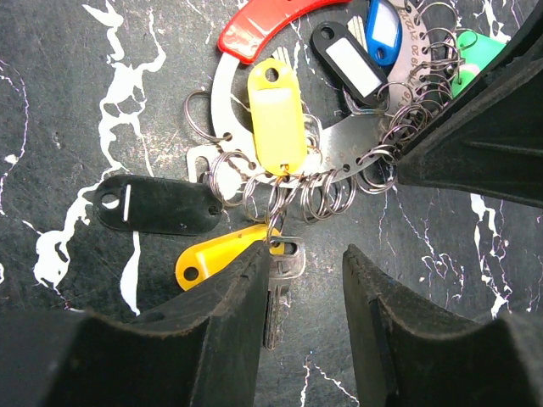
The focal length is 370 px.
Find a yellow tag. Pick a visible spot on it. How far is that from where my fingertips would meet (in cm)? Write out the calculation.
Where the fingertips would meet: at (303, 250), depth ≈ 14.9 cm
Yellow tag: at (275, 97), depth ≈ 15.7 cm
Forward = object depth - fingertip depth = 15.7 - 14.9 = 0.8 cm
Right of the fingertips ≈ -1.2 cm
Down from the fingertips ≈ -6.5 cm
Total distance = √(forward² + right² + down²) = √(0.8² + (-1.2)² + (-6.5)²) = 6.7 cm
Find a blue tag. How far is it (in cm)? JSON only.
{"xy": [383, 23], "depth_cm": 19.3}
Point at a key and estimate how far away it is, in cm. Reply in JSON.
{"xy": [288, 267], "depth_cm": 17.4}
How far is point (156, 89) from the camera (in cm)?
15.0
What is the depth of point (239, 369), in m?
0.089
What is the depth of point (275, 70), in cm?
16.5
